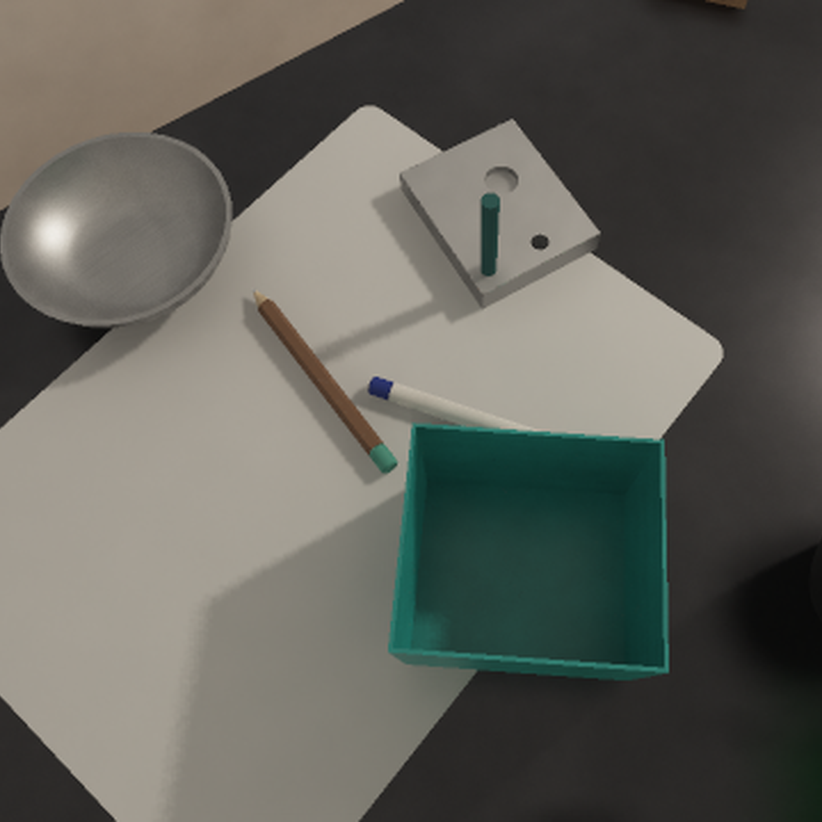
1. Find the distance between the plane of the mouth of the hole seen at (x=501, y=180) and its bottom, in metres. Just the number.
0.004
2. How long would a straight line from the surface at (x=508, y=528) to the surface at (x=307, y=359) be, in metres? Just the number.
0.134
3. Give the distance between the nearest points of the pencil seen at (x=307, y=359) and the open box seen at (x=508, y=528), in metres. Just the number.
0.014
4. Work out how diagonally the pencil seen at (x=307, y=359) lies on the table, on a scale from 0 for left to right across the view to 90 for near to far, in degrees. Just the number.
54
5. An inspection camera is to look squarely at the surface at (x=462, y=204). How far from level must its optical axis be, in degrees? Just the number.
90
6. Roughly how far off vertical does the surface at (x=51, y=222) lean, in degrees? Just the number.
41
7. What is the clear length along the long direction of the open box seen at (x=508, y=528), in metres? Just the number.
0.098
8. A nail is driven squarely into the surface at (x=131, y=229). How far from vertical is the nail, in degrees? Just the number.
0
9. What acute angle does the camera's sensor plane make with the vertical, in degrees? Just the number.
68
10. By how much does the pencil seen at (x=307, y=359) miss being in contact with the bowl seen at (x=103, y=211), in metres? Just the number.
0.021
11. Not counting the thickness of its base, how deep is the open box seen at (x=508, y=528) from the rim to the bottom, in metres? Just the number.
0.079
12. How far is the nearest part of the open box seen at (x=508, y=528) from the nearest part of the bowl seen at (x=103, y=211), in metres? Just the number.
0.145
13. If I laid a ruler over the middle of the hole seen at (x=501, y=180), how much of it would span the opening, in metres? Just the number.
0.019
